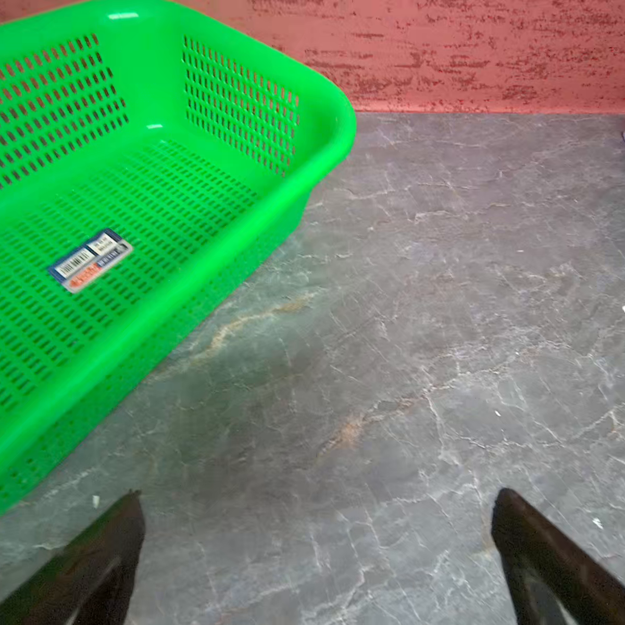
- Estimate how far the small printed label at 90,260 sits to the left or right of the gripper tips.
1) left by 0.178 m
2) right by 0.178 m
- 1
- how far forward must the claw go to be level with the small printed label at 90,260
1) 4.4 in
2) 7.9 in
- 2
